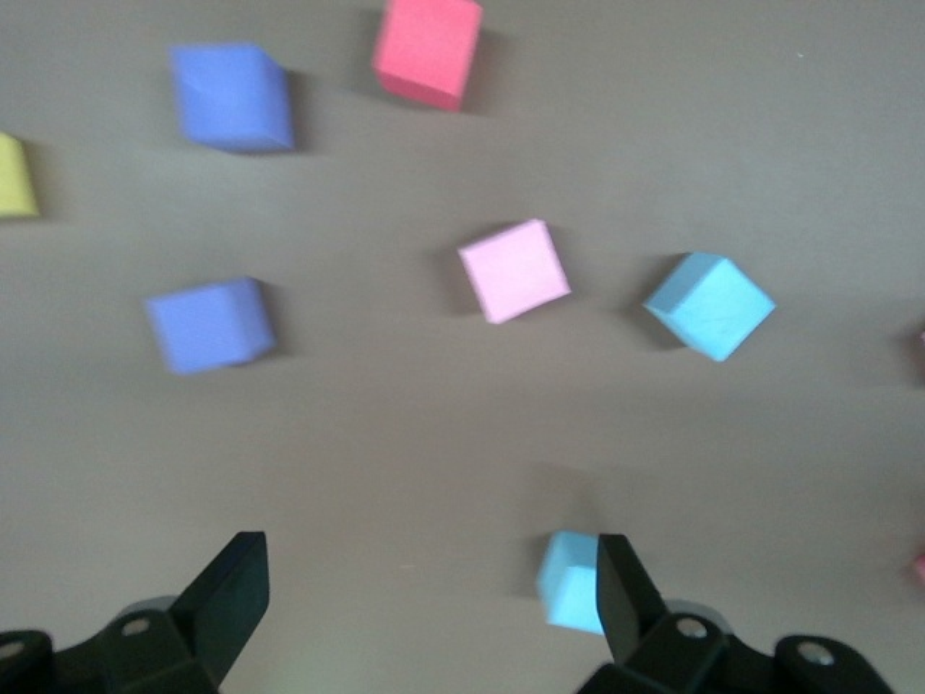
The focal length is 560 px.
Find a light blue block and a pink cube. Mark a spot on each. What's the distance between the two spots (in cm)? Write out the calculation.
Light blue block: pixel (708, 302), depth ≈ 43.0 cm
Pink cube: pixel (425, 49), depth ≈ 38.7 cm
Offset across the image ≈ 27.5 cm
Depth offset = 43.0 − 38.7 = 4.3 cm
Straight-line distance = √(offset across the image² + depth offset²) = √(27.5² + 4.3²) = 27.8 cm
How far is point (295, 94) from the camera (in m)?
0.448
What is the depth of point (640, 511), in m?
0.540
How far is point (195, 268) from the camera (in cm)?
47.5
